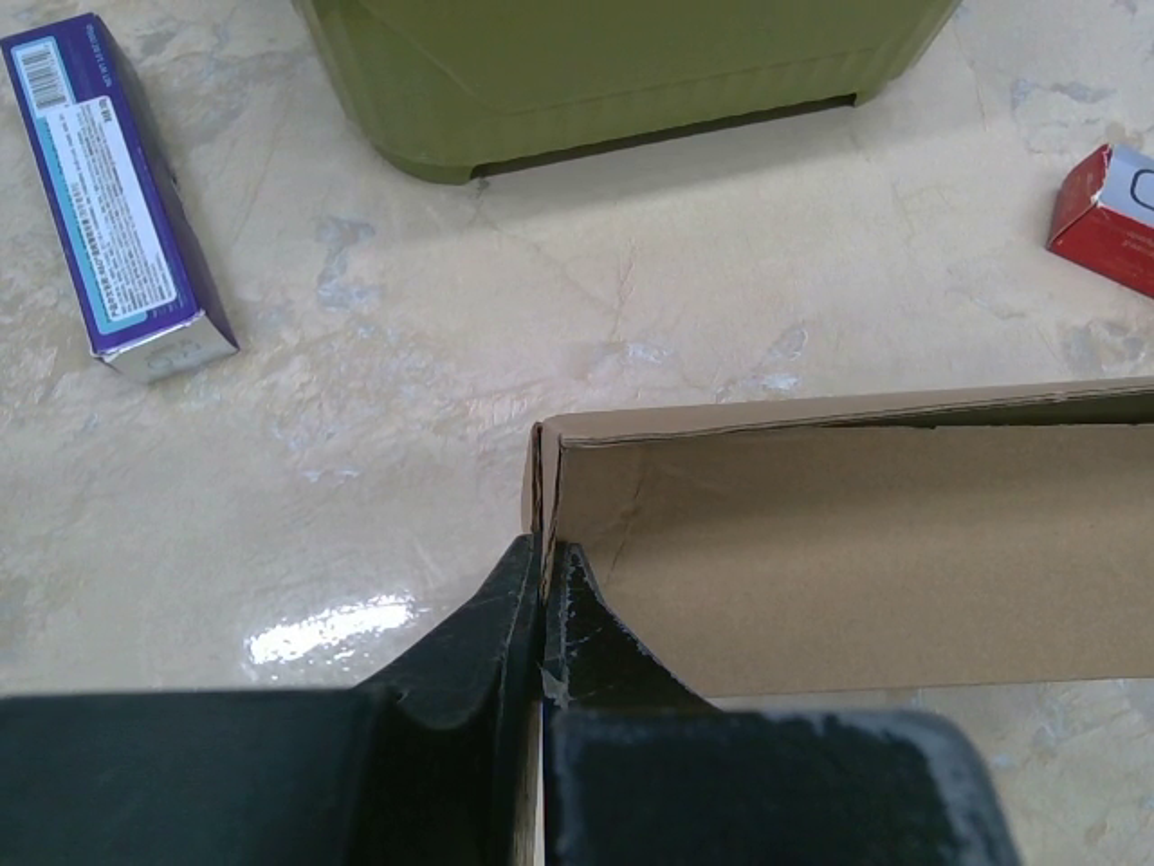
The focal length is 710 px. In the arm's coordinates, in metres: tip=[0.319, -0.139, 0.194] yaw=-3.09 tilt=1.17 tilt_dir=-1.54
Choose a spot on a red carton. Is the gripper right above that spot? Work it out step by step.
Red carton: at (1104, 215)
Going straight down, the gripper lands at: (545, 619)
Offset right in the picture ≈ 0.291 m
Offset up in the picture ≈ 0.204 m
Picture right, in the arm's axes = (cos(yaw), sin(yaw)) = (cos(-3.09), sin(-3.09)) = (-0.999, -0.052)
Picture up, in the arm's axes = (-sin(yaw), cos(yaw)) = (0.052, -0.999)
Move = offset right × picture right + offset up × picture up = 0.291 × (-0.999, -0.052) + 0.204 × (0.052, -0.999) = (-0.280, -0.219) m
New position = tip + move = (0.319, -0.139) + (-0.280, -0.219) = (0.039, -0.358) m
Distance to move = √((-0.280)² + (-0.219)²) = 0.355 m
Lined up (within 0.02 m)? 0.355 ≥ 0.02, so no
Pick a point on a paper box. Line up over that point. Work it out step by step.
Paper box: at (951, 536)
Going straight down, the gripper lands at: (545, 619)
Offset right in the picture ≈ 0.093 m
Offset up in the picture ≈ 0.006 m
Picture right, in the arm's axes = (cos(yaw), sin(yaw)) = (cos(-3.09), sin(-3.09)) = (-0.999, -0.052)
Picture up, in the arm's axes = (-sin(yaw), cos(yaw)) = (0.052, -0.999)
Move = offset right × picture right + offset up × picture up = 0.093 × (-0.999, -0.052) + 0.006 × (0.052, -0.999) = (-0.093, -0.011) m
New position = tip + move = (0.319, -0.139) + (-0.093, -0.011) = (0.226, -0.150) m
Distance to move = √((-0.093)² + (-0.011)²) = 0.094 m
Lined up before moving (within 0.02 m)? 0.094 ≥ 0.02, so no
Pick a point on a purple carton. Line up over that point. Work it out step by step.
Purple carton: at (146, 289)
Going straight down, the gripper lands at: (545, 619)
Offset right in the picture ≈ -0.181 m
Offset up in the picture ≈ 0.139 m
Picture right, in the arm's axes = (cos(yaw), sin(yaw)) = (cos(-3.09), sin(-3.09)) = (-0.999, -0.052)
Picture up, in the arm's axes = (-sin(yaw), cos(yaw)) = (0.052, -0.999)
Move = offset right × picture right + offset up × picture up = -0.181 × (-0.999, -0.052) + 0.139 × (0.052, -0.999) = (0.188, -0.129) m
New position = tip + move = (0.319, -0.139) + (0.188, -0.129) = (0.507, -0.268) m
Distance to move = √(0.188² + (-0.129)²) = 0.228 m
Lined up before moving (within 0.02 m)? 0.228 ≥ 0.02, so no
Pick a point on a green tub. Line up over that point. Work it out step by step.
Green tub: at (458, 85)
Going straight down, the gripper lands at: (545, 619)
Offset right in the picture ≈ -0.042 m
Offset up in the picture ≈ 0.218 m
Picture right, in the arm's axes = (cos(yaw), sin(yaw)) = (cos(-3.09), sin(-3.09)) = (-0.999, -0.052)
Picture up, in the arm's axes = (-sin(yaw), cos(yaw)) = (0.052, -0.999)
Move = offset right × picture right + offset up × picture up = -0.042 × (-0.999, -0.052) + 0.218 × (0.052, -0.999) = (0.053, -0.216) m
New position = tip + move = (0.319, -0.139) + (0.053, -0.216) = (0.372, -0.355) m
Distance to move = √(0.053² + (-0.216)²) = 0.222 m
Lined up before moving (within 0.02 m)? 0.222 ≥ 0.02, so no
